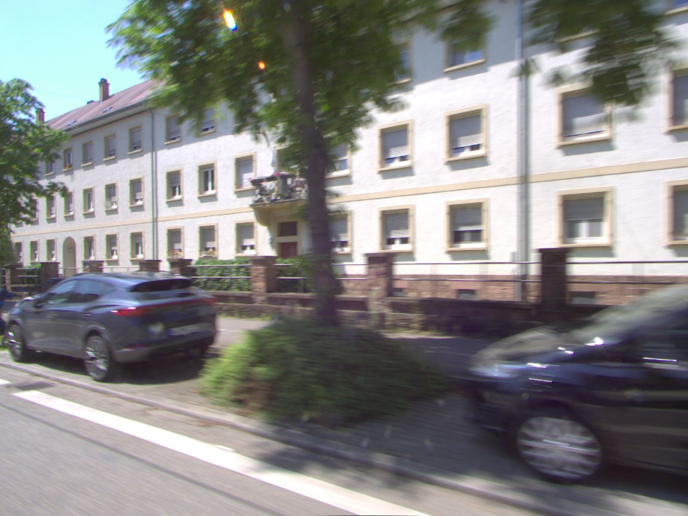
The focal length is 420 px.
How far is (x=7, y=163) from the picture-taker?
397 inches

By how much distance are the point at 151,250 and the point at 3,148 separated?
14628mm

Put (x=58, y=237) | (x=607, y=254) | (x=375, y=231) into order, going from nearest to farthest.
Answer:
(x=607, y=254)
(x=375, y=231)
(x=58, y=237)

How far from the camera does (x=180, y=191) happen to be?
960 inches

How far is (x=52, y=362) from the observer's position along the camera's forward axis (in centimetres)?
764

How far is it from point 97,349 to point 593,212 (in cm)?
1268

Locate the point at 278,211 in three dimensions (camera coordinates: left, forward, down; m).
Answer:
(2.91, 19.14, -1.98)

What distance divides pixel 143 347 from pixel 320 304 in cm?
279

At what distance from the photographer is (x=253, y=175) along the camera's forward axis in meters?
20.3

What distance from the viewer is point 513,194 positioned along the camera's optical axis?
13.4 m

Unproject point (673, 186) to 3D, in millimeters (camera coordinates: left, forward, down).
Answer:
(-8889, 10945, -1844)

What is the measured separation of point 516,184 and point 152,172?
66.1ft

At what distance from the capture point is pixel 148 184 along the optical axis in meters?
24.9

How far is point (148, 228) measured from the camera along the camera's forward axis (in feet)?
81.6

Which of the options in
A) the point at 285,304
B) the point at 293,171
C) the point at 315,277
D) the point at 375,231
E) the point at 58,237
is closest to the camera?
the point at 315,277

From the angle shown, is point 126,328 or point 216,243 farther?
point 216,243

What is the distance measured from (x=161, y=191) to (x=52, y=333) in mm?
18627

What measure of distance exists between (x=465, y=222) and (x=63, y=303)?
455 inches

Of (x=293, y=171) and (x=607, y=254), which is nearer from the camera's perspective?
(x=293, y=171)

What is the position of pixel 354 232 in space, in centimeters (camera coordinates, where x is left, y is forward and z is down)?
(-45, 1684, -98)

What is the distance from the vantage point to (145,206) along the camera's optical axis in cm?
2510

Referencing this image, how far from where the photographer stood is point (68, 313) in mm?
6783

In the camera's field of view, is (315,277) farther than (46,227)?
No
